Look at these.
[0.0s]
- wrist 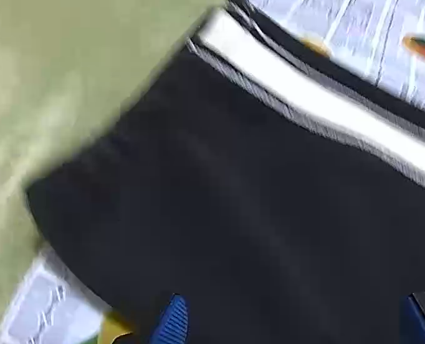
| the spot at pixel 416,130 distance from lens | 24 centimeters |
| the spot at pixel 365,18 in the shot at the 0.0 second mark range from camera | 35 centimeters |
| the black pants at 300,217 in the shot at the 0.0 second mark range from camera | 19 centimeters |
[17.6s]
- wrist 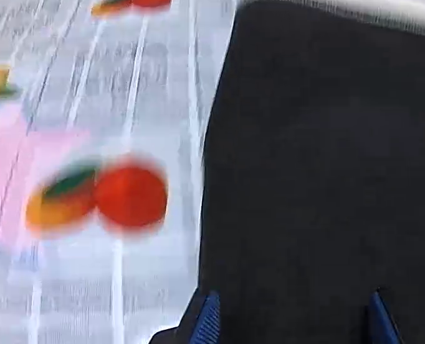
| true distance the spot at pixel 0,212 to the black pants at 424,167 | 24 centimeters |
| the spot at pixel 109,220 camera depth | 20 centimeters |
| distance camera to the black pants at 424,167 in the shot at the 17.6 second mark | 18 centimeters |
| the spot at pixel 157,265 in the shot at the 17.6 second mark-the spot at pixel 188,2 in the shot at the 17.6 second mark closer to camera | the spot at pixel 157,265 in the shot at the 17.6 second mark |
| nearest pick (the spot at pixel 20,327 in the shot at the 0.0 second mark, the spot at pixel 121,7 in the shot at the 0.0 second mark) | the spot at pixel 20,327 in the shot at the 0.0 second mark |
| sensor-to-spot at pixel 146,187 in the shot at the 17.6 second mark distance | 21 centimeters |
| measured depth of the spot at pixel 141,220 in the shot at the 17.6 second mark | 19 centimeters |
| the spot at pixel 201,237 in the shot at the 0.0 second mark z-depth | 18 centimeters |
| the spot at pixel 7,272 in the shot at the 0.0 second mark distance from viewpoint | 17 centimeters |
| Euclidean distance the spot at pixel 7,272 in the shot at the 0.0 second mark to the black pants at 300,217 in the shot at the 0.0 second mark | 16 centimeters |
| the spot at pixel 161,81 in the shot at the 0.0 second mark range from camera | 24 centimeters |
